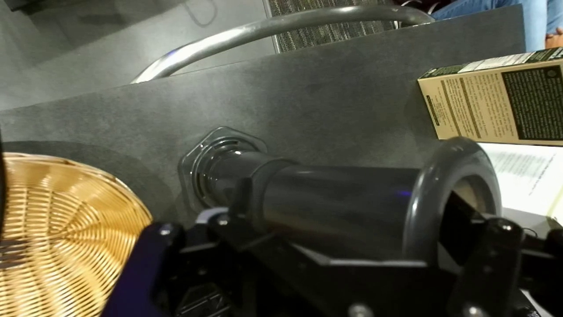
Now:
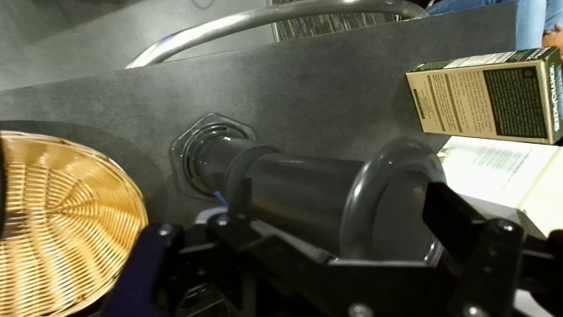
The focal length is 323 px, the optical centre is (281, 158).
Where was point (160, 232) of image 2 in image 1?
on the gripper
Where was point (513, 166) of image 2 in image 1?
[537, 171]
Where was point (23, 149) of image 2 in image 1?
[25, 171]
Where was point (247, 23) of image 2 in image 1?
[253, 34]
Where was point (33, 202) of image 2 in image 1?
[35, 228]
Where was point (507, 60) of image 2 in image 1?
[528, 61]
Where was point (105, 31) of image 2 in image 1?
[108, 51]
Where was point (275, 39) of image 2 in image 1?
[276, 52]
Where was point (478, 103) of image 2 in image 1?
[497, 107]
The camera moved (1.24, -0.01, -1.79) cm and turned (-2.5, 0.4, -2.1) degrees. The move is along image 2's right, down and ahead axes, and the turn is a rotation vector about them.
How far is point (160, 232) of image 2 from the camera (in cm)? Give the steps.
Same point in image 1: it moves with the camera, so can't triangulate
Depth by eye ≈ 10.4 cm
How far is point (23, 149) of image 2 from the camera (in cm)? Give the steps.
Same point in image 1: (25, 171)
Lens distortion: small
With the camera's turn undone = (25, 171) rotated by (2.5, -0.4, 2.1) degrees = (21, 147)
Parallax in x = 21 - 23 = -2 px, too small to triangulate
Depth by eye ≈ 25.8 cm
